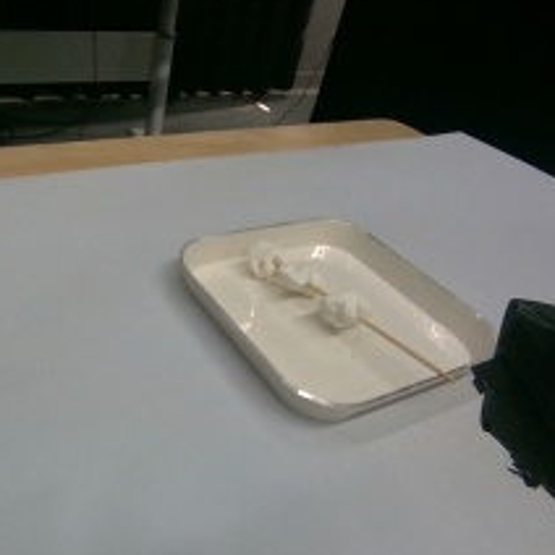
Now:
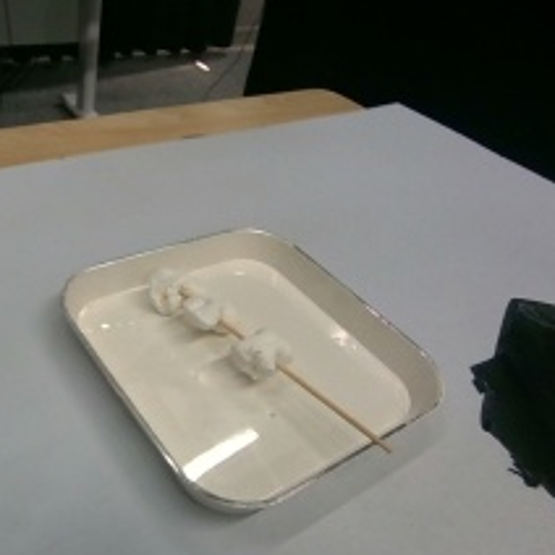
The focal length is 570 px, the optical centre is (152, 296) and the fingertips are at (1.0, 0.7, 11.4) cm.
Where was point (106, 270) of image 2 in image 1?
[213, 242]
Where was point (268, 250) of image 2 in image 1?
[345, 237]
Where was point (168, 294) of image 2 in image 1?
[264, 262]
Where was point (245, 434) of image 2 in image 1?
[331, 367]
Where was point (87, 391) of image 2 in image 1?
[202, 329]
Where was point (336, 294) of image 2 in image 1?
[404, 272]
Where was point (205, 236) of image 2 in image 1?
[293, 223]
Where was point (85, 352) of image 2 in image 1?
[197, 302]
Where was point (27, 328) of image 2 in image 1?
[150, 282]
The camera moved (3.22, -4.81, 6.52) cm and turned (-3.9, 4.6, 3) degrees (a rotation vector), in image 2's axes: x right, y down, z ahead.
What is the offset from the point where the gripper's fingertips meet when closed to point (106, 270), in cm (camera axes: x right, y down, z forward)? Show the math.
In image 1: (213, 242)
Lens distortion: small
With the camera's turn undone = (213, 242) rotated by (3.9, -4.6, -3) degrees = (163, 201)
Parallax in y = 201 - 270 = -69 px
Pixels from centre = 201 - 296 = -95 px
Depth = (focal length × move down - pixels from centre × move ahead) / parallax = (570 × (-4.81) - (-95) × 6.52) / (-69) = (-2741.7 - (-619.4)) / (-69) = -2122.3 / (-69) = 30.8 cm
Right of the camera = (x - centre x) × depth / focal length = (106 - 152) × 30.8 / 570 = -2.5 cm
Down from the camera = (y - centre y) × depth / focal length = (270 - 296) × 30.8 / 570 = -1.4 cm
From the fingertips = (right, down, depth) - fingertips = (-2.5, -1.4, 30.8) - (1.0, 0.7, 11.4) = (-3.5, -2.1, 19.4) cm
Between the fingers? no
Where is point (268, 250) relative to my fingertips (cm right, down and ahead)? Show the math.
In image 1: (345, 237)
Lens distortion: small
With the camera's turn undone = (345, 237) rotated by (3.9, -4.6, -3) degrees = (293, 191)
Parallax in y = 191 - 250 = -59 px
Pixels from centre = 191 - 296 = -105 px
Depth = (focal length × move down - pixels from centre × move ahead) / parallax = (570 × (-4.81) - (-105) × 6.52) / (-59) = (-2741.7 - (-684.6)) / (-59) = -2057.1 / (-59) = 34.9 cm
Right of the camera = (x - centre x) × depth / focal length = (268 - 152) × 34.9 / 570 = 7.1 cm
Down from the camera = (y - centre y) × depth / focal length = (250 - 296) × 34.9 / 570 = -2.8 cm
From the fingertips = (right, down, depth) - fingertips = (7.1, -2.8, 34.9) - (1.0, 0.7, 11.4) = (6.1, -3.5, 23.5) cm
Between the fingers? no
